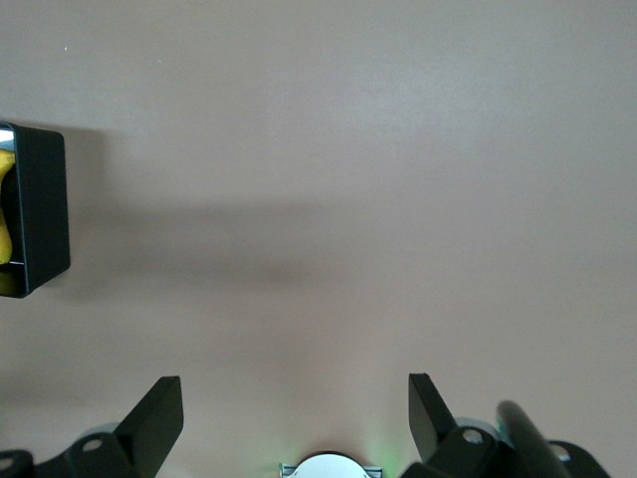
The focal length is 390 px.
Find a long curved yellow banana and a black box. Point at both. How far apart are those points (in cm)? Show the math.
Long curved yellow banana: at (7, 251), depth ≈ 60.8 cm
Black box: at (34, 186), depth ≈ 53.0 cm
Gap in the image plane ≈ 13.7 cm
Depth gap = 60.8 − 53.0 = 7.8 cm
Distance = √(gap in the image plane² + depth gap²) = √(13.7² + 7.8²) = 15.8 cm
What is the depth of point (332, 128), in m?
0.567
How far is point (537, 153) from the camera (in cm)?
55.7
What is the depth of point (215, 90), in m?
0.563
